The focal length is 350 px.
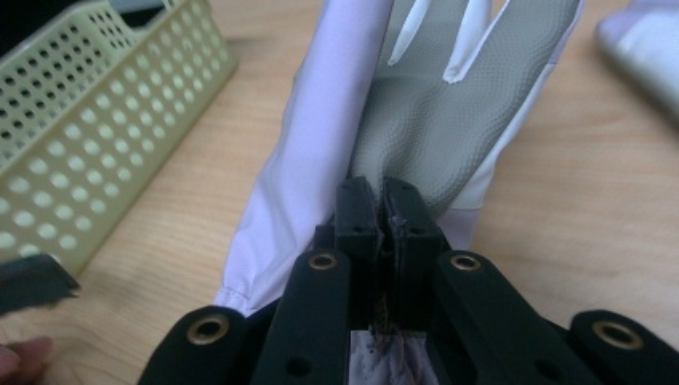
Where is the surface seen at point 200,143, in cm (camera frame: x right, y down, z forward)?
(-11.8, -4.2, 29.8)

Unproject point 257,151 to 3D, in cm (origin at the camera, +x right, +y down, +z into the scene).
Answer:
(-6.3, -3.1, 26.9)

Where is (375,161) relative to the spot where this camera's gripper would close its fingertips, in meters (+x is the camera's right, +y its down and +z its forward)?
(0.001, -0.015, -0.017)

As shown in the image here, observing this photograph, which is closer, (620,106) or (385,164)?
(385,164)

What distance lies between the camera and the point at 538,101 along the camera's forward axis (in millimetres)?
212

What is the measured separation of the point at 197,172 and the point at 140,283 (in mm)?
92

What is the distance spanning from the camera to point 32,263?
0.498ft

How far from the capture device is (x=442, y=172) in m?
0.10

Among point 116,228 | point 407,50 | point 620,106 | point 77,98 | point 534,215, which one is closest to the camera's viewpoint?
point 407,50

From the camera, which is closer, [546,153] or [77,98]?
[546,153]

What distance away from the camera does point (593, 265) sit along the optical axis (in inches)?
5.93

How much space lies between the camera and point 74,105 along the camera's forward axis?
228mm

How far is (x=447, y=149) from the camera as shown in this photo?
97 mm

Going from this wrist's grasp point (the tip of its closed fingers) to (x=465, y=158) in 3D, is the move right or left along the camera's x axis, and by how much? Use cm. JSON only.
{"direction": "right", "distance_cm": 2.6}

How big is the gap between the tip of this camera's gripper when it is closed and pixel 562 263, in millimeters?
104

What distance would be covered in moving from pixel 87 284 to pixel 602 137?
0.33 meters

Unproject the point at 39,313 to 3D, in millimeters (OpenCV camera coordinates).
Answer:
(-205, 83, 237)

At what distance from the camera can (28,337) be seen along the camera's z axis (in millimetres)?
227

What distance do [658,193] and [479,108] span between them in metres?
0.12

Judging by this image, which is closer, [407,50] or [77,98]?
[407,50]

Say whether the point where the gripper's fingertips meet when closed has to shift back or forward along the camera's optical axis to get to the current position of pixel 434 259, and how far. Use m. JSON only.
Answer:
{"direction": "back", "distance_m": 0.041}

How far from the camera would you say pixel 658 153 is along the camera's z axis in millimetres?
170

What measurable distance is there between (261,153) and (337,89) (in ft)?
0.60

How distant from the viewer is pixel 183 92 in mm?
303

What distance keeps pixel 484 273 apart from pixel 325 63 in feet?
0.22

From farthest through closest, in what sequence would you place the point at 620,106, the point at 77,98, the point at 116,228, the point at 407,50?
the point at 116,228 > the point at 77,98 > the point at 620,106 > the point at 407,50

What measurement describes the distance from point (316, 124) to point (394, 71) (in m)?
0.05
